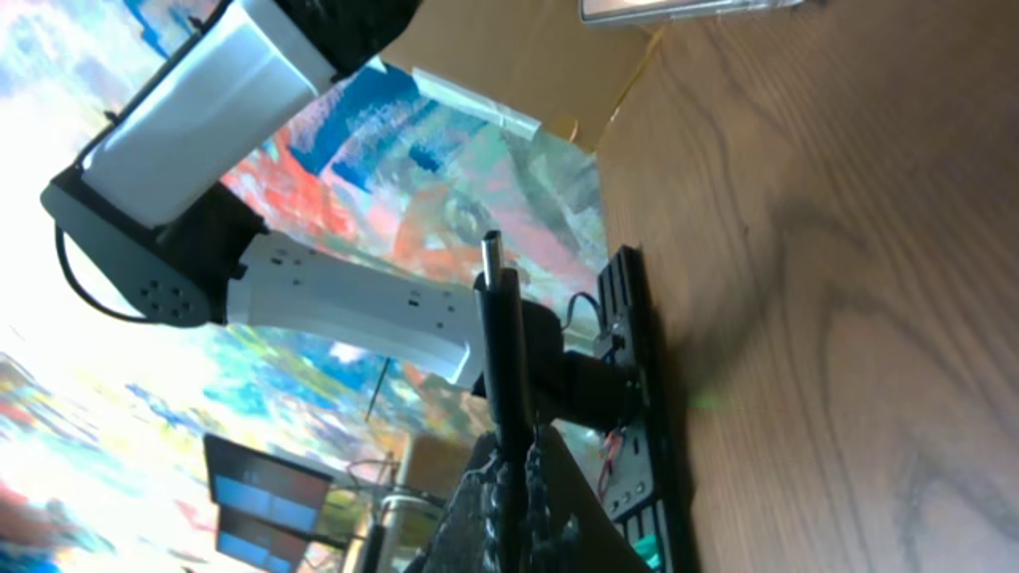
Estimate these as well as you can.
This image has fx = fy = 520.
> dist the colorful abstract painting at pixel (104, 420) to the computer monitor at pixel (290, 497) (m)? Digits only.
0.774
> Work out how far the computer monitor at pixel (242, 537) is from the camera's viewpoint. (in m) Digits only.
1.977
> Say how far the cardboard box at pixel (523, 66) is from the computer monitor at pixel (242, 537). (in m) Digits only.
2.040
